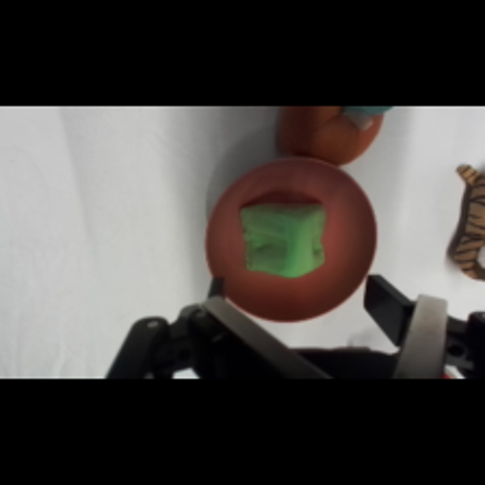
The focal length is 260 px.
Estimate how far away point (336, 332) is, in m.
0.369
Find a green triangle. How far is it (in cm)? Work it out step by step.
Pixel: (284, 241)
Edges: (245, 240), (319, 240)
Apparent span = 319 − 245 = 74 px
True span ≈ 8.5 cm
Depth = focal length × true span ÷ apparent span = 260 × 8.5 ÷ 74 = 29.9 cm
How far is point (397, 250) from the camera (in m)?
0.336
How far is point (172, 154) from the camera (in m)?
0.294
